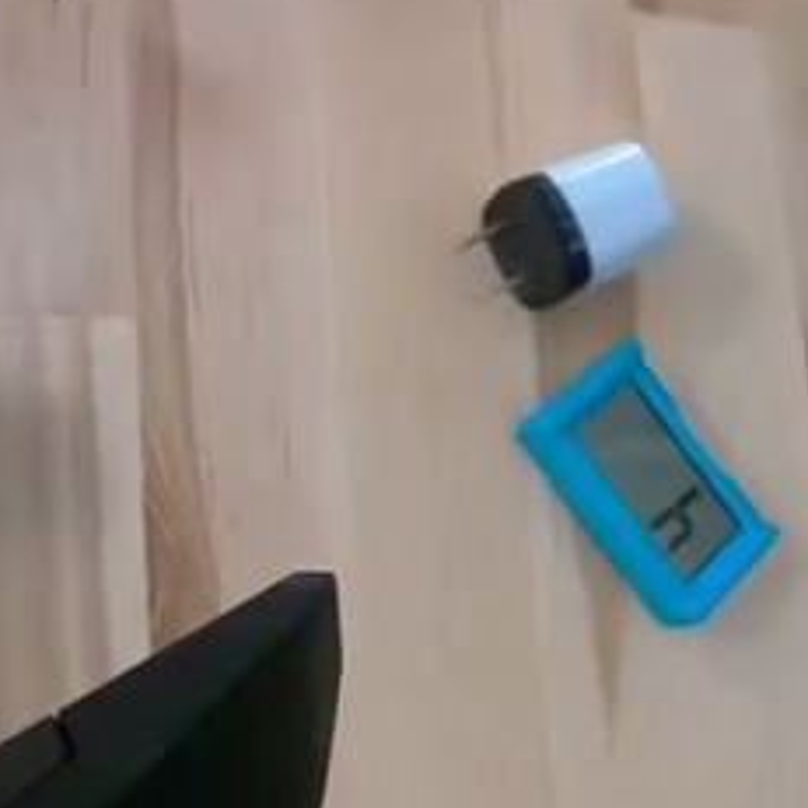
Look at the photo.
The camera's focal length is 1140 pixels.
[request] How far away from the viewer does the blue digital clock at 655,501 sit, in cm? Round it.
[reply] 28
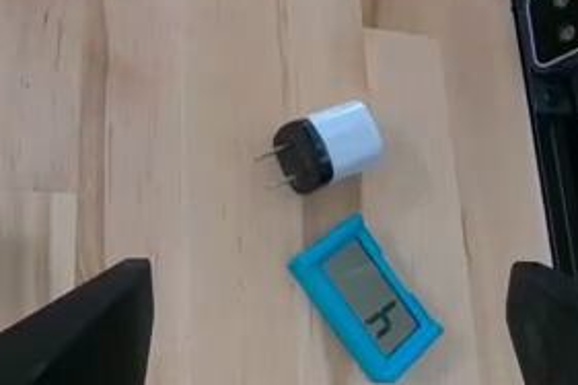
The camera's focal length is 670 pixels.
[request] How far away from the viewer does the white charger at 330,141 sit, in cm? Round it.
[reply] 27
